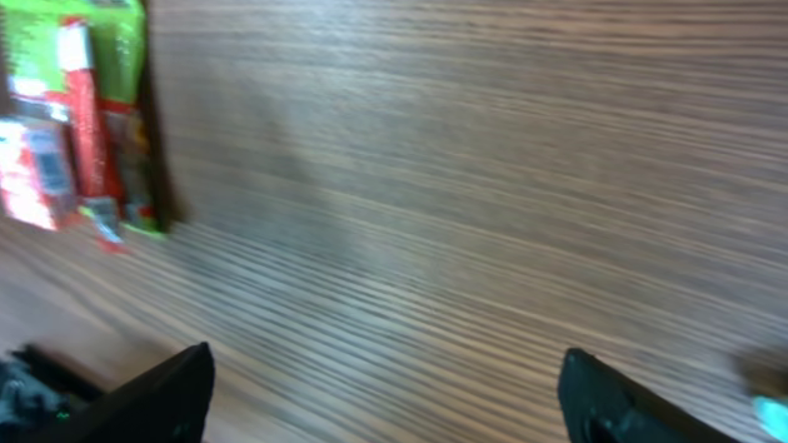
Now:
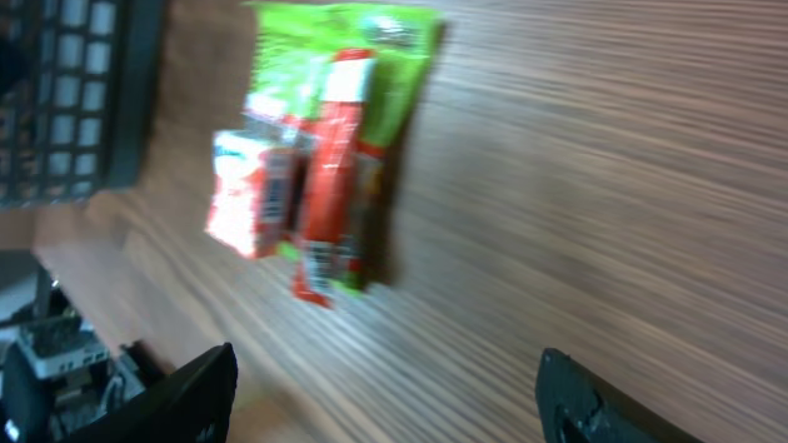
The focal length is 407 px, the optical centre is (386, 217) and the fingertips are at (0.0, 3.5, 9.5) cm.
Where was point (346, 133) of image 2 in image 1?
[87, 98]
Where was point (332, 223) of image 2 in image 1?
[103, 180]
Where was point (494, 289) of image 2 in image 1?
[248, 199]
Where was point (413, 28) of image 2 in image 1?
out of view
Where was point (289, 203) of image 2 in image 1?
[71, 172]
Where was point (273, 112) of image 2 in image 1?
[34, 91]
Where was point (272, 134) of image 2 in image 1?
[41, 112]
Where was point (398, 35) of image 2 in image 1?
out of view
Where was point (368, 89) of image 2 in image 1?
[90, 54]
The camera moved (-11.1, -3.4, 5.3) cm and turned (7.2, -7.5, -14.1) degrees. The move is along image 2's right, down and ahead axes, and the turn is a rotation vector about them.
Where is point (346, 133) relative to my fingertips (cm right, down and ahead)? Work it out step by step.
In image 1: (87, 98)
Lens distortion: small
Without the rotation = (87, 98) rotated by (-7.2, 7.5, 14.1) degrees = (197, 103)
Shift in x = 197 - 346 = -149 px
Pixels from centre = 197 - 386 = -189 px
Depth = (focal length × move right - pixels from centre × move ahead) / shift = (407 × (-11.1) - (-189) × 5.3) / (-149) = (-4517.7 - (-1001.7)) / (-149) = -3516 / (-149) = 23.6 cm
Right of the camera = (x - centre x) × depth / focal length = (346 - 386) × 23.6 / 407 = -2.3 cm
Down from the camera = (y - centre y) × depth / focal length = (133 - 217) × 23.6 / 407 = -4.9 cm
Offset = (right, down, depth) - fingertips = (-2.3, -4.9, 23.6) - (0.0, 3.5, 9.5) = (-2.3, -8.4, 14.1) cm
Between the fingers? no
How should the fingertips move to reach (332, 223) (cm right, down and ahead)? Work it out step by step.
In image 1: (103, 180)
Lens distortion: small
Without the rotation = (103, 180) rotated by (-7.2, 7.5, 14.1) degrees = (188, 176)
Shift in x = 188 - 332 = -144 px
Pixels from centre = 188 - 386 = -198 px
Depth = (focal length × move right - pixels from centre × move ahead) / shift = (407 × (-11.1) - (-198) × 5.3) / (-144) = (-4517.7 - (-1049.4)) / (-144) = -3468.3 / (-144) = 24.1 cm
Right of the camera = (x - centre x) × depth / focal length = (332 - 386) × 24.1 / 407 = -3.2 cm
Down from the camera = (y - centre y) × depth / focal length = (223 - 217) × 24.1 / 407 = 0.4 cm
Offset = (right, down, depth) - fingertips = (-3.2, 0.4, 24.1) - (0.0, 3.5, 9.5) = (-3.2, -3.1, 14.6) cm
Between the fingers? no
